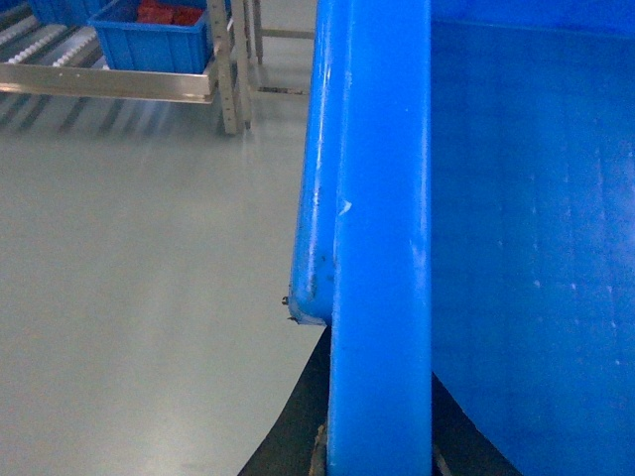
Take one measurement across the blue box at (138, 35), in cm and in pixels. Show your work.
Real size ≈ 34.4 cm
Edges: (98, 33), (210, 39)
Size in the image = √((210 − 98)² + (39 − 33)²) = 112 px
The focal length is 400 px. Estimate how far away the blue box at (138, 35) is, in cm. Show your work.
Distance = focal length × real size ÷ size in the image = 400 × 34.4 ÷ 112 = 122.9 cm
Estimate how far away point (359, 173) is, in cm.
6.8
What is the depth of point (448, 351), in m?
0.213
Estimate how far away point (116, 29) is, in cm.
125.1
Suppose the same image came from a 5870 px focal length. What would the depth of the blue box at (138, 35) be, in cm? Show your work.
Distance = focal length × real size ÷ size in the image = 5870 × 34.4 ÷ 112 = 1802.9 cm
